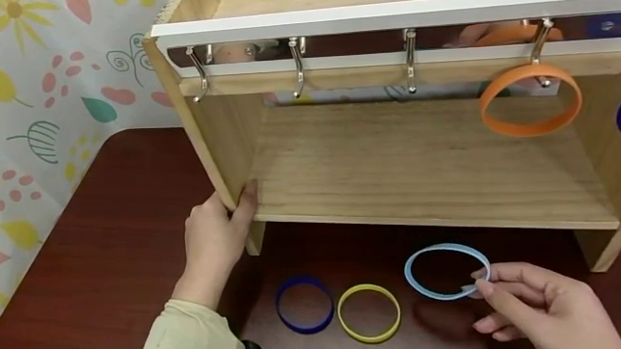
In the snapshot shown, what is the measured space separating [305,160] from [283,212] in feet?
0.275

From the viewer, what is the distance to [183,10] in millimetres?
371

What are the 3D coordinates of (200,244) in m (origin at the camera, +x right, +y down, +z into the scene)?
(-0.117, 0.082, 0.496)

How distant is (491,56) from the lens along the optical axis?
0.328 m

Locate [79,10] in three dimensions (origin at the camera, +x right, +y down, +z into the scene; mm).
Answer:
(-321, -251, 579)

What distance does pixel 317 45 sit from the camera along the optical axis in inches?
25.57

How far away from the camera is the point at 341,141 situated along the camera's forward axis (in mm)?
586

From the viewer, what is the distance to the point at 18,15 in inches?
22.37

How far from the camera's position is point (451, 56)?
0.332 metres

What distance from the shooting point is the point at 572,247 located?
573mm

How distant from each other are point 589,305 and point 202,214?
0.356 m

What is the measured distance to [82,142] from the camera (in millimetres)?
773

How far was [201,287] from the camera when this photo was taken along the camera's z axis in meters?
0.471

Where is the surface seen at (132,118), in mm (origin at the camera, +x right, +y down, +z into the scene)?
(-321, -109, 791)
